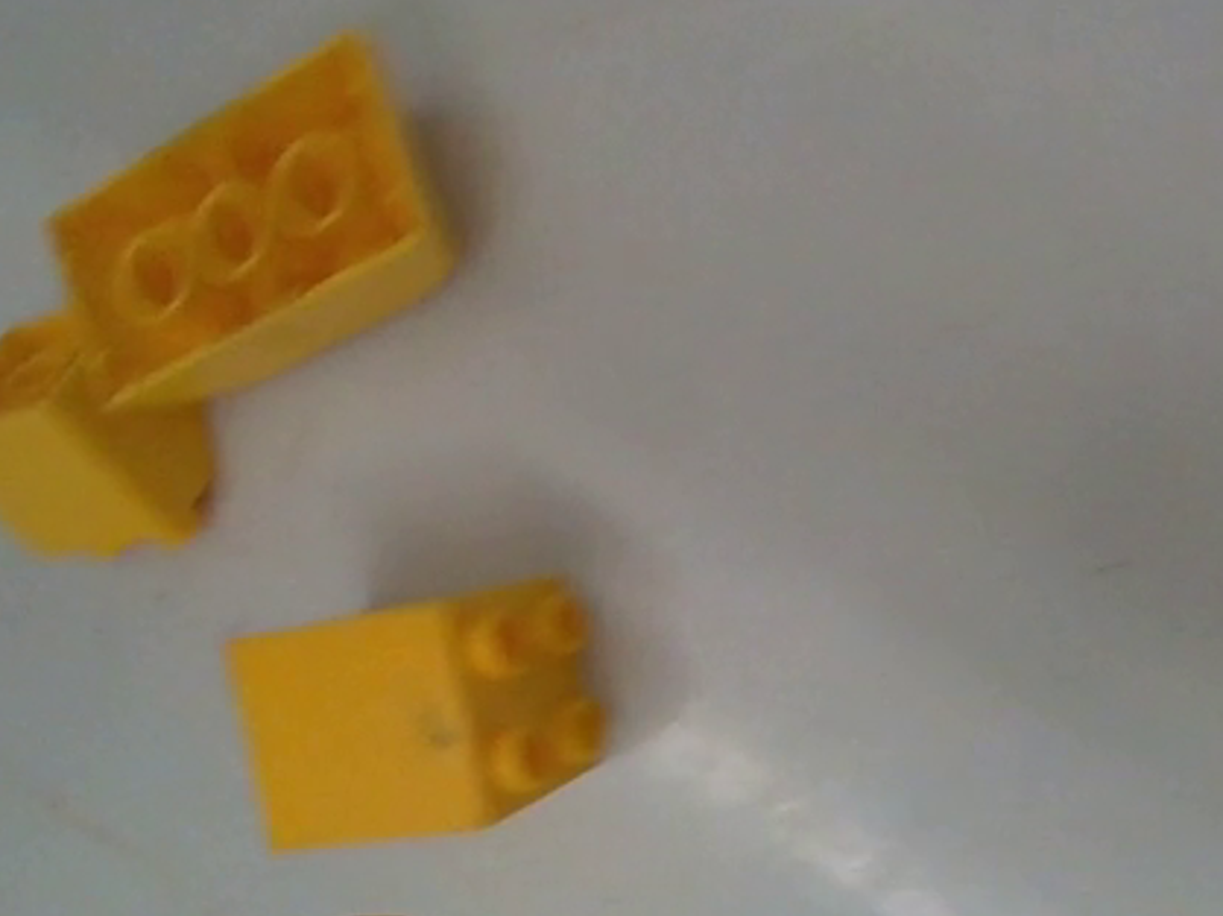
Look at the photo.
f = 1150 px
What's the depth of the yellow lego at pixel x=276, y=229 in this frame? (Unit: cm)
16.5 cm
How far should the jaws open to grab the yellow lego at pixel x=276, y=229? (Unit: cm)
3.5 cm
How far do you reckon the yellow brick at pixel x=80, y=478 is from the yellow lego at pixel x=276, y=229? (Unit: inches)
2.1 in
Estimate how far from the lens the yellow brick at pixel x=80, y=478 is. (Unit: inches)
7.1 in
